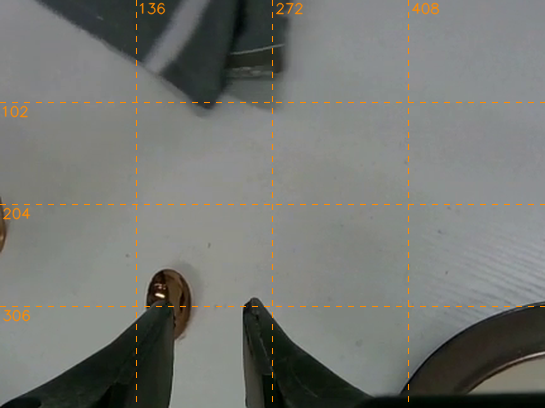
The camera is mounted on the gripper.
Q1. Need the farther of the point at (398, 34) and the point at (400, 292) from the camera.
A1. That would be the point at (398, 34).

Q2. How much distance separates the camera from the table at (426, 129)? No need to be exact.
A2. It's about 361 millimetres away.

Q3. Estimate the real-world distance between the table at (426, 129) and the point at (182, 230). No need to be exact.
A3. The distance is about 192 millimetres.

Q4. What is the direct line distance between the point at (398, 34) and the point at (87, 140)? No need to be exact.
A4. Around 280 millimetres, point to point.

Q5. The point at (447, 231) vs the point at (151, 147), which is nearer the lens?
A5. The point at (447, 231).

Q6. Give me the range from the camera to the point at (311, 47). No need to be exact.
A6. Estimated at 416 millimetres.

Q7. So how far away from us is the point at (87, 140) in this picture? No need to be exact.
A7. Maybe 455 millimetres.

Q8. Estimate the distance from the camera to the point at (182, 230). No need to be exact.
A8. Estimated at 388 millimetres.

